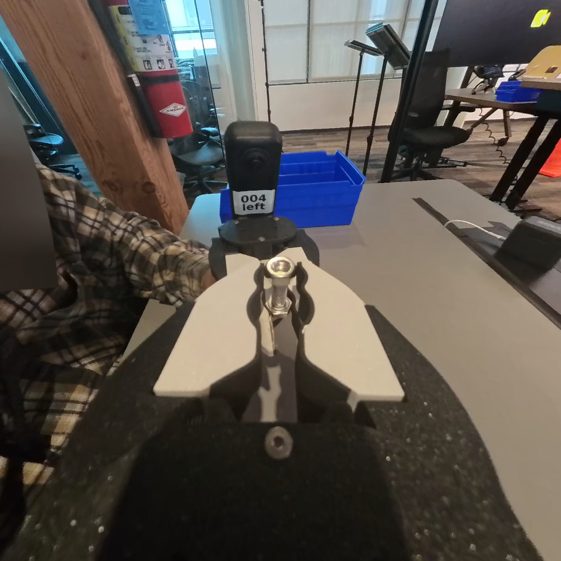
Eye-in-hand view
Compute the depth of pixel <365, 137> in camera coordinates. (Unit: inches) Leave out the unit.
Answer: 160.7
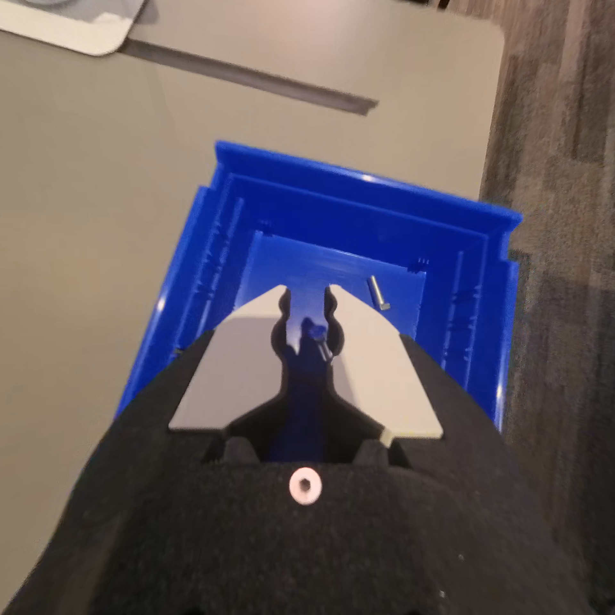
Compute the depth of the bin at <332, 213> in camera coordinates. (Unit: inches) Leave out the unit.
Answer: 8.5
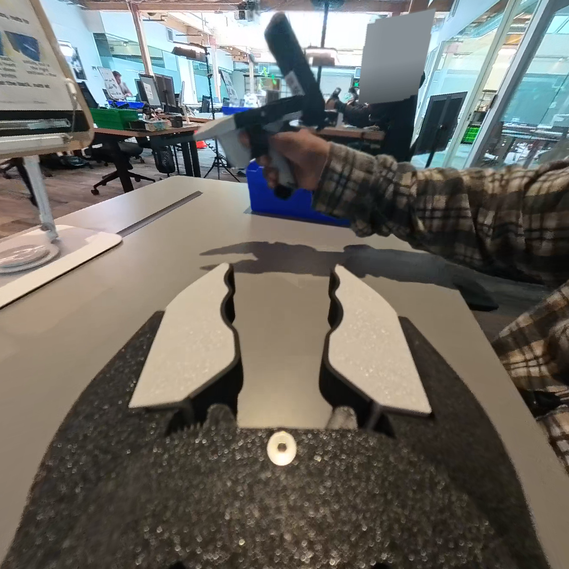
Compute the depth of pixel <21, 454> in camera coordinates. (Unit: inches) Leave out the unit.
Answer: 6.8
